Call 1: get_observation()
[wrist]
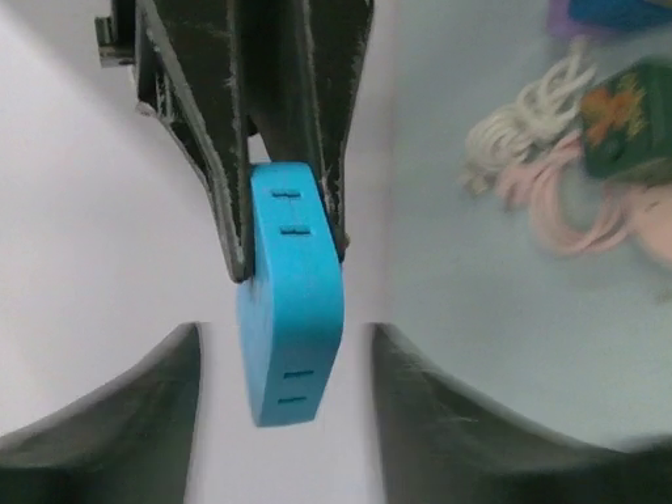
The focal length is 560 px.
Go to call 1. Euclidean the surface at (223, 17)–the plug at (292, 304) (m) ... 0.08
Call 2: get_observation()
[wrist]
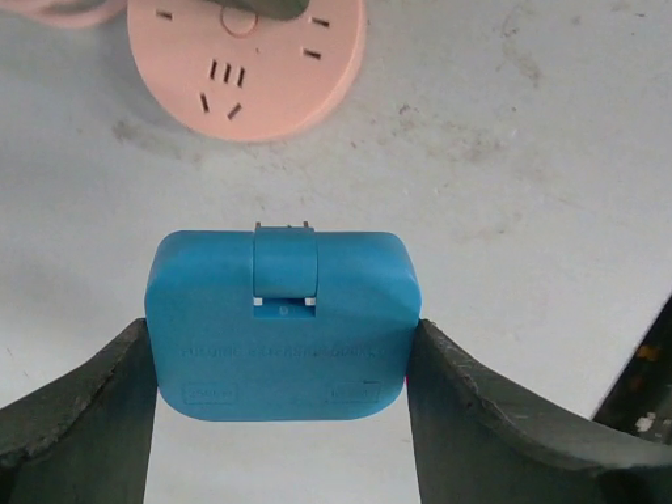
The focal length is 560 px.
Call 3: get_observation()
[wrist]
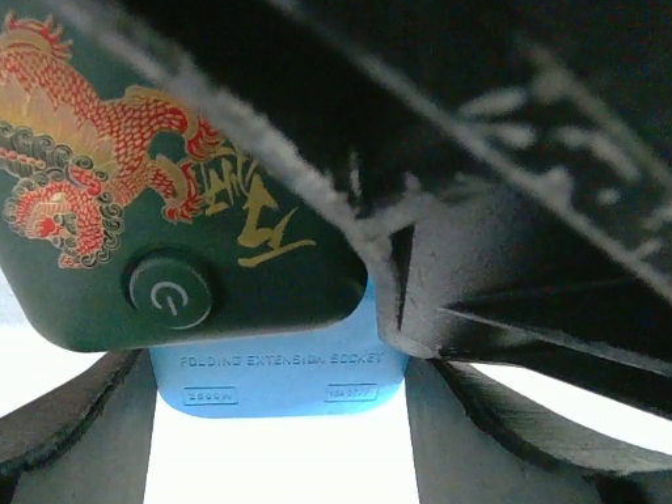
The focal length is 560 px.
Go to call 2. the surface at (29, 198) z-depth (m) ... 0.29
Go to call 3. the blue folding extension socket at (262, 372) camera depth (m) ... 0.13
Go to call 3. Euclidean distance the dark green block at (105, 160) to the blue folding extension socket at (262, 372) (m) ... 0.08
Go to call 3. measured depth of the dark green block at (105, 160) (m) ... 0.07
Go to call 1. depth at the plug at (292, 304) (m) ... 0.12
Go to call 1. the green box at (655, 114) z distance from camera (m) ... 0.31
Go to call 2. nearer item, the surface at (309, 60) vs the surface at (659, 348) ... surface at (309, 60)
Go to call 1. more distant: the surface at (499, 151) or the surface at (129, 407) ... surface at (499, 151)
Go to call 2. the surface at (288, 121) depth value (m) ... 0.24
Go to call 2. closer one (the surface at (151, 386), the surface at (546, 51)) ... surface at (151, 386)
